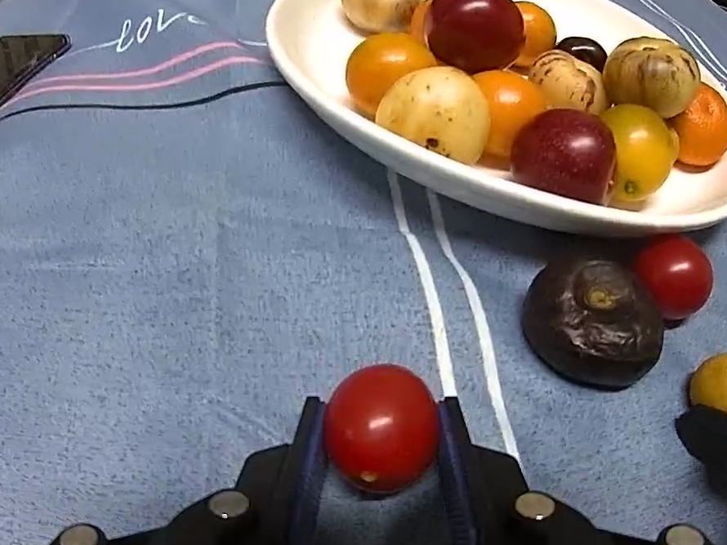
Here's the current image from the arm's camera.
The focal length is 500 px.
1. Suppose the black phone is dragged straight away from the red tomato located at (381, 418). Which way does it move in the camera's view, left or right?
left
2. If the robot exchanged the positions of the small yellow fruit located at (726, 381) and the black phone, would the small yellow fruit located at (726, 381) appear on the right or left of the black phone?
left
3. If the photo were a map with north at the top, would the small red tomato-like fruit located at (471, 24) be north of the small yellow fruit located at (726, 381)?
yes
